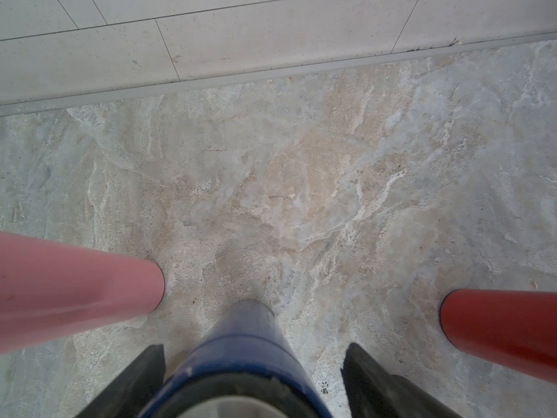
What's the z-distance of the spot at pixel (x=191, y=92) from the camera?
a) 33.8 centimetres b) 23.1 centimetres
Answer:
a
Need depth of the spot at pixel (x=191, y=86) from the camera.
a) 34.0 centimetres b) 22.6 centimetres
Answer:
a
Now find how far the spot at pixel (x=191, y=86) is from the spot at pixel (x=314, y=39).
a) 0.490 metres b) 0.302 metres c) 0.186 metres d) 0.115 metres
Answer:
c
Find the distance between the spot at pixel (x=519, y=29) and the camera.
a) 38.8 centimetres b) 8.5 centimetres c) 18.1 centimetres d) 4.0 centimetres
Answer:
a
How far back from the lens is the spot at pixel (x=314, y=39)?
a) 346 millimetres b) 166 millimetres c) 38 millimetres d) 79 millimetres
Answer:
a
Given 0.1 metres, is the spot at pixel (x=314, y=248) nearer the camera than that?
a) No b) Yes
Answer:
a
